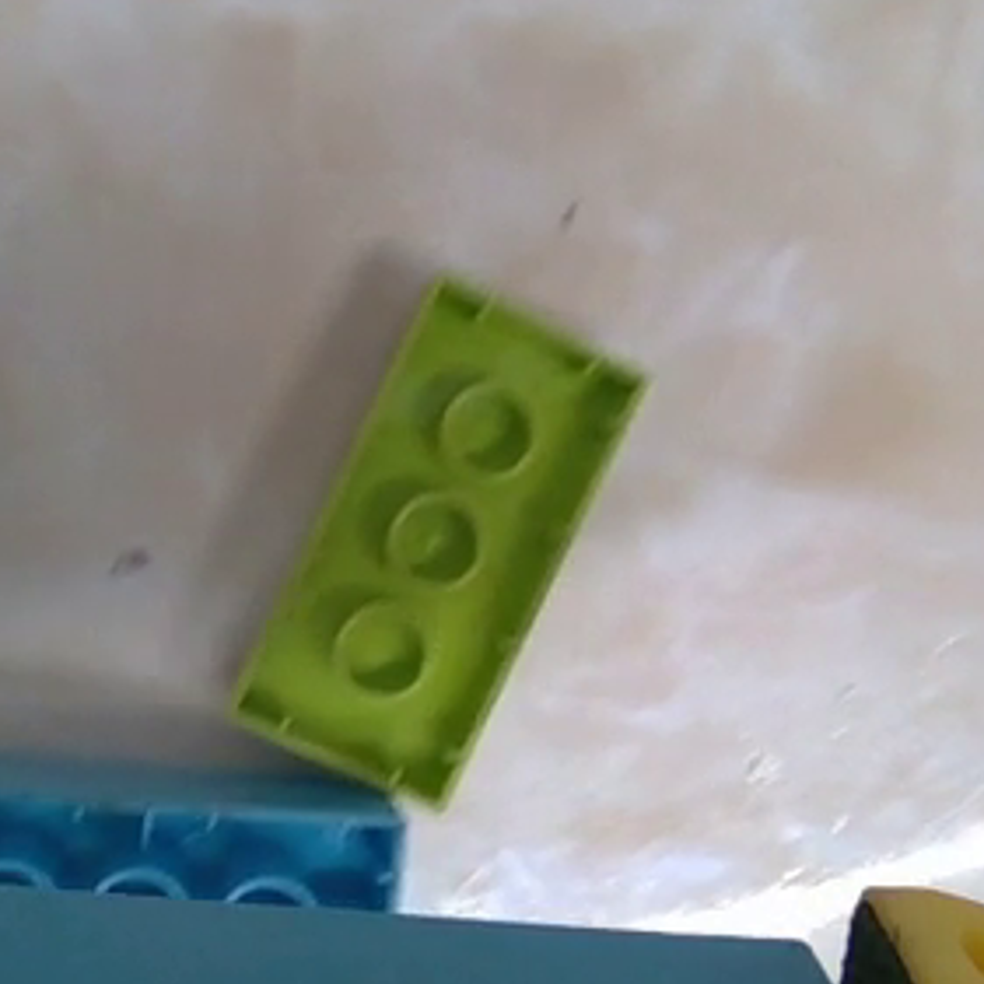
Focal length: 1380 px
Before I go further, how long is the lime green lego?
6.5 centimeters
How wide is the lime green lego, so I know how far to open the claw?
3.1 centimeters
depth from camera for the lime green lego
18.3 centimeters
